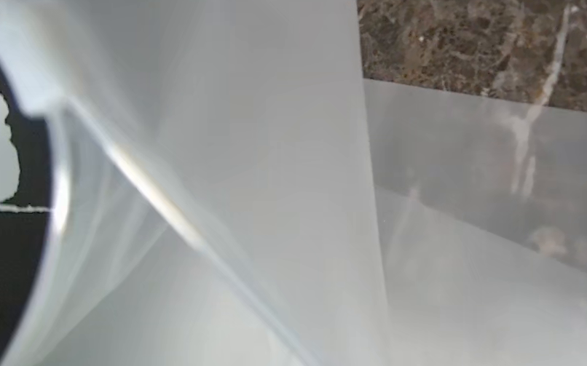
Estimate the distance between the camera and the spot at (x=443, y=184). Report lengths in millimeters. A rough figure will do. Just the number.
200

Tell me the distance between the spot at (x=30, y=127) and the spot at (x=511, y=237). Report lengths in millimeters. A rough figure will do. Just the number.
524

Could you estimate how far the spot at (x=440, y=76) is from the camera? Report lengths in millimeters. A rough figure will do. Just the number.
209

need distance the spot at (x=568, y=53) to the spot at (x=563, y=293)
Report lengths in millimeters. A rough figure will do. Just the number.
80

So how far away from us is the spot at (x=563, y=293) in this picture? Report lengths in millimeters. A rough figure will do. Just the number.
151

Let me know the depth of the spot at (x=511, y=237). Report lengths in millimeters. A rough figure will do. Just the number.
170

